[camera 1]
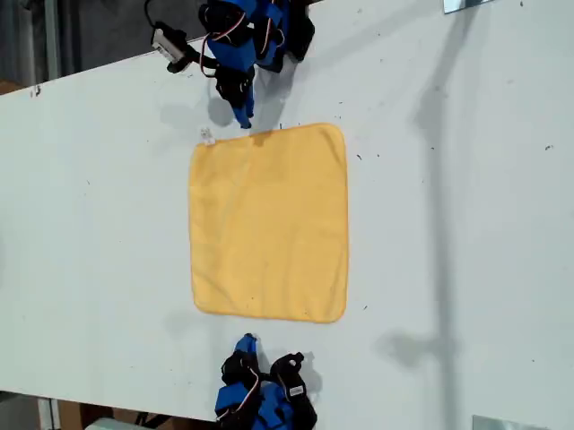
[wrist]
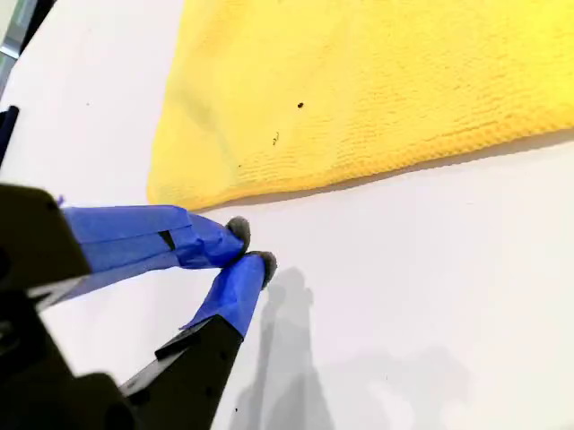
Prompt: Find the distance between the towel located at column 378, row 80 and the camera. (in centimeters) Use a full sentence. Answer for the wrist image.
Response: From where the picture was taken, the towel located at column 378, row 80 is about 16 cm away.

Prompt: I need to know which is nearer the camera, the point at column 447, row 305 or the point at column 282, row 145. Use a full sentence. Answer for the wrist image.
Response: Of the two, the point at column 447, row 305 and the point at column 282, row 145, the one nearest the camera is the point at column 447, row 305.

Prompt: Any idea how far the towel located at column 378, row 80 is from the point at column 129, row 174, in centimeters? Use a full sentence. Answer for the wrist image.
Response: The towel located at column 378, row 80 and the point at column 129, row 174 are 22 cm apart.

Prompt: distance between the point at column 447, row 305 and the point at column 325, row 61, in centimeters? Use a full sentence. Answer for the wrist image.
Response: The point at column 325, row 61 lies at a distance from the point at column 447, row 305 of about 12 cm.

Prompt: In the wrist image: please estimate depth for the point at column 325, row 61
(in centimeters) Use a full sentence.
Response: From where the picture was taken, the point at column 325, row 61 is about 18 cm away.

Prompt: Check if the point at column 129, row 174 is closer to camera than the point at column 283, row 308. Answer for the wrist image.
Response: no

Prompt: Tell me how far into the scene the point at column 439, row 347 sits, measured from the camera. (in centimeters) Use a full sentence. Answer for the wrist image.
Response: From the look of it, the point at column 439, row 347 is 12 cm from the camera.

